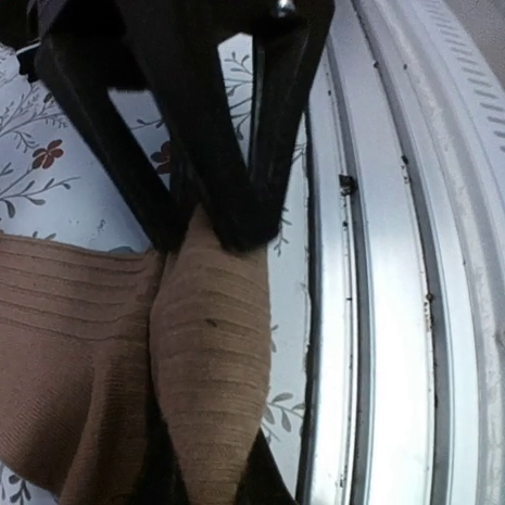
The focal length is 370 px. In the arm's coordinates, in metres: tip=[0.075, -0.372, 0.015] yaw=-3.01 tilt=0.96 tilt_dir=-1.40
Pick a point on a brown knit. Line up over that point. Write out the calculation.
Brown knit: at (9, 341)
Where the gripper would land: (210, 426)
Offset right in the picture ≈ -0.072 m
Offset up in the picture ≈ 0.025 m
Picture right, in the arm's axes = (cos(yaw), sin(yaw)) = (cos(-3.01), sin(-3.01)) = (-0.991, -0.131)
Picture up, in the arm's axes = (-sin(yaw), cos(yaw)) = (0.131, -0.991)
Move = offset right · picture right + offset up · picture up = -0.072 · (-0.991, -0.131) + 0.025 · (0.131, -0.991) = (0.075, -0.015) m
New position = tip + move = (0.075, -0.372) + (0.075, -0.015) = (0.150, -0.387) m
Distance to move = √(0.075² + (-0.015)²) = 0.076 m
Lined up before moving (within 0.02 m)? 0.076 ≥ 0.02, so no
